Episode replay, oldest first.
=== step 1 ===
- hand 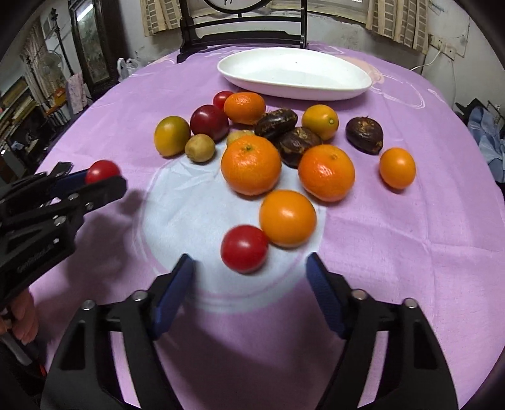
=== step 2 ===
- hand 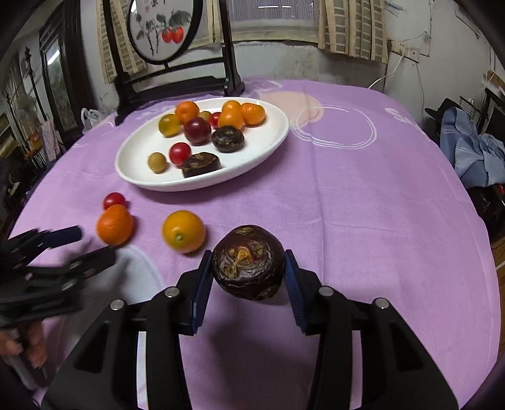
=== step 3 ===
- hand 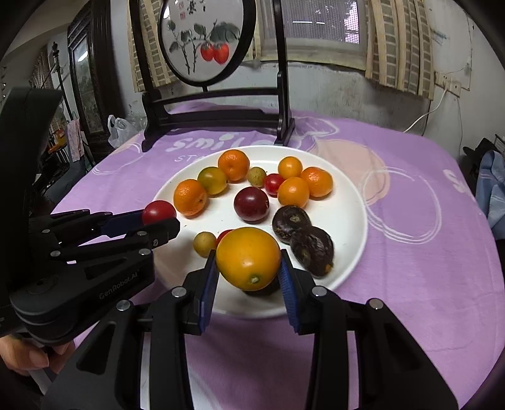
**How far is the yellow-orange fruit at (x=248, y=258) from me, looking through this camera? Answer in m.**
0.092m.

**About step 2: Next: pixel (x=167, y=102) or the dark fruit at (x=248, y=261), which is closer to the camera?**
The dark fruit at (x=248, y=261).

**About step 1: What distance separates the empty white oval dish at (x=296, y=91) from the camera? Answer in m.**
0.192m.

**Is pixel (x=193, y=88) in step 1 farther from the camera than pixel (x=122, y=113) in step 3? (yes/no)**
No.

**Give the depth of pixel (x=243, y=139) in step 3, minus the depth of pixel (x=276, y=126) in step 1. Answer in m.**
0.225m.

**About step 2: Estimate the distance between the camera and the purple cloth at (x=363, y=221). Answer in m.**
0.164m.

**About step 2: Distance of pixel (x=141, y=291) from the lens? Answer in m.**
0.140m.

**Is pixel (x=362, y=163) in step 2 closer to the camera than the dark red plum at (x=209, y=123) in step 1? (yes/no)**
No.

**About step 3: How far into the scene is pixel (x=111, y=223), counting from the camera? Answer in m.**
0.131m.

